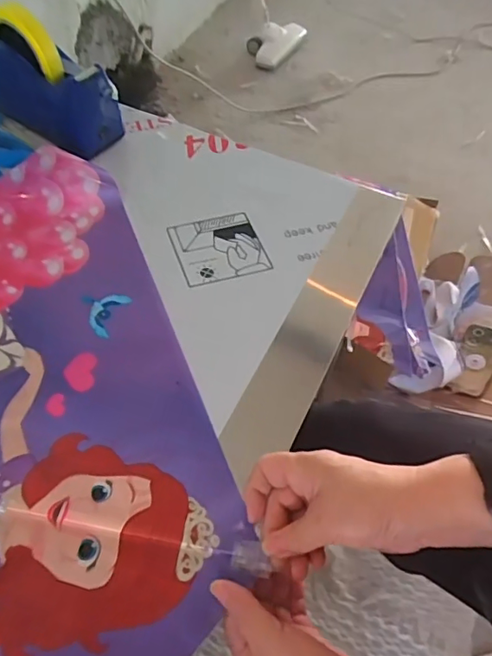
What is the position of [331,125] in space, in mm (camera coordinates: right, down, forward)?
(228, -542, 1440)

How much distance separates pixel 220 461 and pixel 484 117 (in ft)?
4.61

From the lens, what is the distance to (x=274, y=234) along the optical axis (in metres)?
0.59

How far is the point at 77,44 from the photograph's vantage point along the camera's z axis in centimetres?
117.4

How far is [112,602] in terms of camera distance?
373 mm

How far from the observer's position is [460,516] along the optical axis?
336mm

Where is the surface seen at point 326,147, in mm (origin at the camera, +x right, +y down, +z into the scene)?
(201, -455, 1351)

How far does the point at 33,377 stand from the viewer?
473 mm

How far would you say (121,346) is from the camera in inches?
19.65

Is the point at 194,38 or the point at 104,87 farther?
the point at 194,38

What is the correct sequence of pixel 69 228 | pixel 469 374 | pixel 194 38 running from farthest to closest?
pixel 194 38, pixel 469 374, pixel 69 228

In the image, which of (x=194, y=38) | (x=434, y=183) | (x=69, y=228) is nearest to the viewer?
(x=69, y=228)

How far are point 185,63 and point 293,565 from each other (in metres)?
1.50

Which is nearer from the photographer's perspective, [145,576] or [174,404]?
[145,576]

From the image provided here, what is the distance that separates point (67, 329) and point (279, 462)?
0.804 ft

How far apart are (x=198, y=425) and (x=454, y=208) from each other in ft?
3.54

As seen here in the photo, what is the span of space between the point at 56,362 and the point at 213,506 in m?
0.20

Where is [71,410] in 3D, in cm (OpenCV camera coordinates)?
(-15.2, 7.2, 46.0)

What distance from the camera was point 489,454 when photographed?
0.35 metres

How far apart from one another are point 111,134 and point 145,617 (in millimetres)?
526

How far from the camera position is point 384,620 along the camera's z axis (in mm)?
766

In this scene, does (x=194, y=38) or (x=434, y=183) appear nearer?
(x=434, y=183)

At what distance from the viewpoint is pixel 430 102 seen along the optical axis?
1521mm
